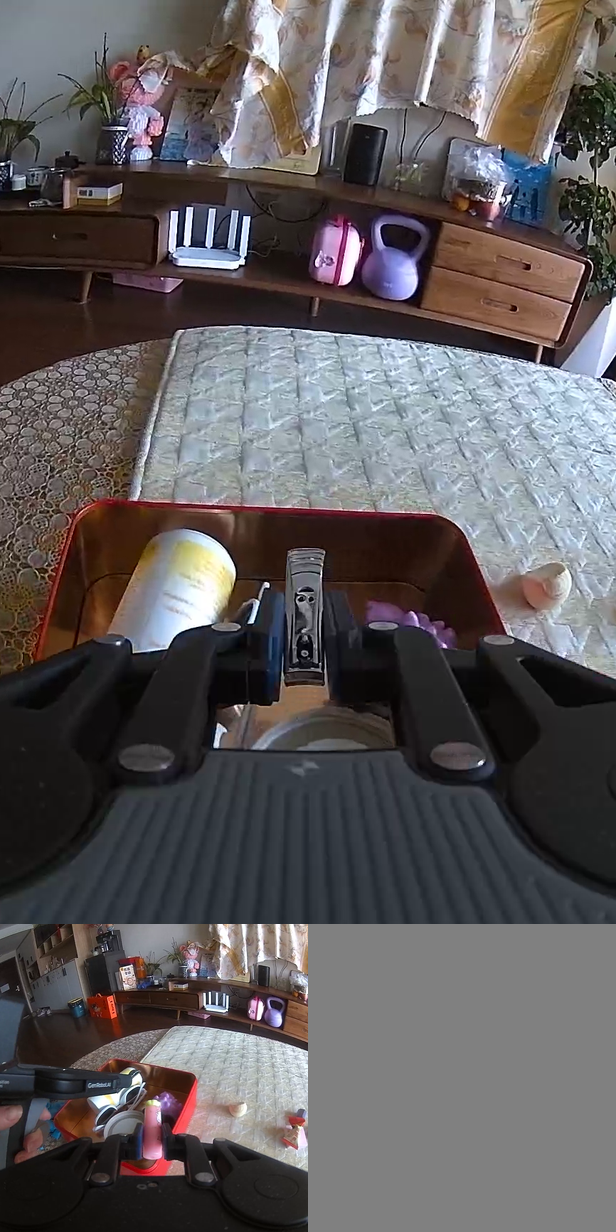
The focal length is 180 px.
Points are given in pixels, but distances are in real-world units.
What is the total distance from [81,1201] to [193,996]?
5.877 ft

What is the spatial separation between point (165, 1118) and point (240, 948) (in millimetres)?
1724

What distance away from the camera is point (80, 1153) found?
71mm

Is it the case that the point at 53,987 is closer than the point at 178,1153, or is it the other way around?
the point at 178,1153

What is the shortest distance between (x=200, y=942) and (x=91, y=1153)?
2024mm

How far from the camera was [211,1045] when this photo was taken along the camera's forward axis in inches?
18.52

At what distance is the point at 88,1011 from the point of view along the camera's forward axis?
256.8 cm

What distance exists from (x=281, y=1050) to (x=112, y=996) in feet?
6.889

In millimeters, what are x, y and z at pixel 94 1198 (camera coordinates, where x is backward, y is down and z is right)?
(-43, 37, -18)

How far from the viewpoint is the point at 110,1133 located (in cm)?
25.5

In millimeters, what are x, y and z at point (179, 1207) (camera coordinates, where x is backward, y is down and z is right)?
(-42, 38, 7)

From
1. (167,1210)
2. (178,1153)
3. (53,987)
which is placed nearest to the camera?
(167,1210)

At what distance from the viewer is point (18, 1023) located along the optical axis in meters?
0.092

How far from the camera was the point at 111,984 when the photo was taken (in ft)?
6.665

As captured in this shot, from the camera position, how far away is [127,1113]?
11.21 inches

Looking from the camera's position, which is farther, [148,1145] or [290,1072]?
[290,1072]

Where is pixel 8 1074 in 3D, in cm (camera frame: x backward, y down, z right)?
(-9.1, -0.4, -10.0)

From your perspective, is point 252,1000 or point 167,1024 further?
point 167,1024

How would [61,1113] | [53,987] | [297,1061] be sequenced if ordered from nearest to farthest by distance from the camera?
[61,1113] < [297,1061] < [53,987]

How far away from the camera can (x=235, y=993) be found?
5.171ft

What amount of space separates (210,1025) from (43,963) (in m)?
3.813

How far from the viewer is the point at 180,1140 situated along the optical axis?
0.310 feet

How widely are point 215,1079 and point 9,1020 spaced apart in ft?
1.197
